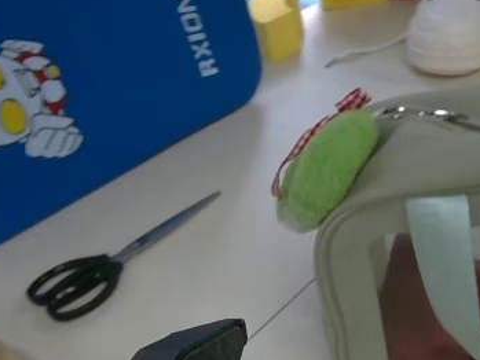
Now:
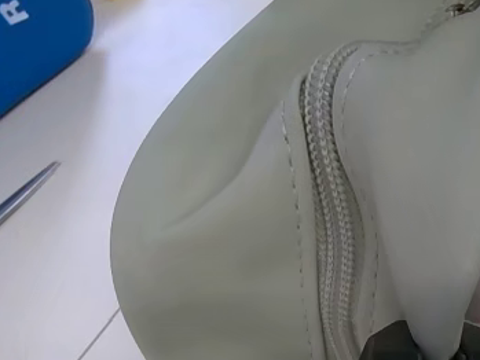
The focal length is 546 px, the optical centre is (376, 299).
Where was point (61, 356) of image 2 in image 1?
hidden
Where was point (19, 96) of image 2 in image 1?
[191, 130]
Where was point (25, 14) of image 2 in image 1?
[216, 70]
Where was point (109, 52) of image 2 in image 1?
[267, 109]
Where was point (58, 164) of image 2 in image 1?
[219, 194]
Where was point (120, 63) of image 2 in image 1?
[276, 120]
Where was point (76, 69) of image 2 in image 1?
[237, 116]
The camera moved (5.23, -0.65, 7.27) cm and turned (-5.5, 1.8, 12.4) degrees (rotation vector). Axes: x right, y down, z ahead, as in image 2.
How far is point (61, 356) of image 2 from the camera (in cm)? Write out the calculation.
In image 1: hidden, so can't triangulate
Depth by eye ~ 27.0 cm
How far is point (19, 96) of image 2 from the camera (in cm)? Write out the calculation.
In image 1: (191, 130)
Lens distortion: too large to triangulate
Depth by eye ~ 42.8 cm
